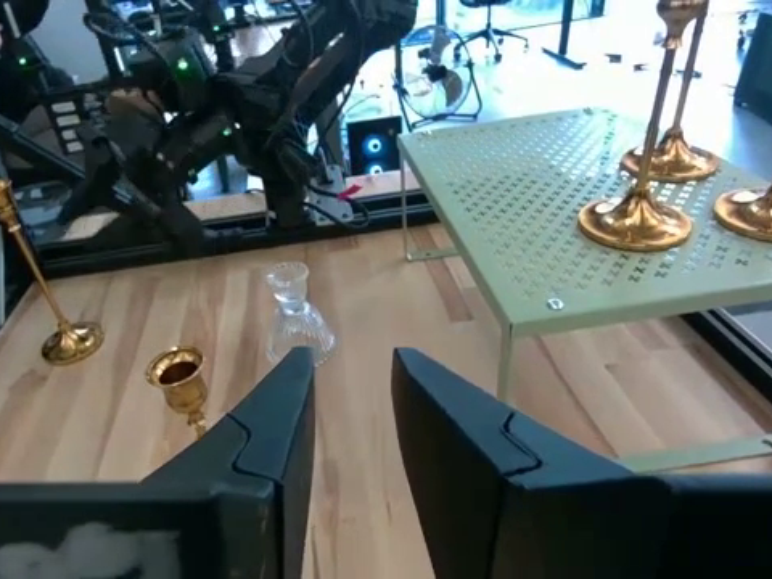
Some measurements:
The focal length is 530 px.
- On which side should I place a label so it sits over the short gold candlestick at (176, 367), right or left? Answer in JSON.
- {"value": "left"}
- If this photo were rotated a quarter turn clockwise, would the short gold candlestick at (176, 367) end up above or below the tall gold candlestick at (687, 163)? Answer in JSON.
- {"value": "above"}
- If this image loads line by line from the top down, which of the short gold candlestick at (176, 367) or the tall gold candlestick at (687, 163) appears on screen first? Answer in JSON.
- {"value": "the tall gold candlestick"}
